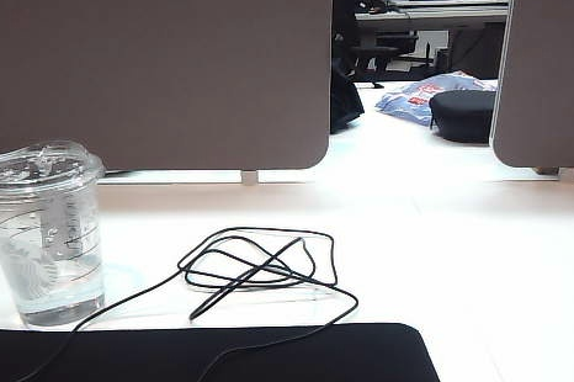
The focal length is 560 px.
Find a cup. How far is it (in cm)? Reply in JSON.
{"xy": [35, 192], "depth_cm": 37.5}
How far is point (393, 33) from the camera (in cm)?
294.9
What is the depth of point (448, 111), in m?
0.866
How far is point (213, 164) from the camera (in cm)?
70.6
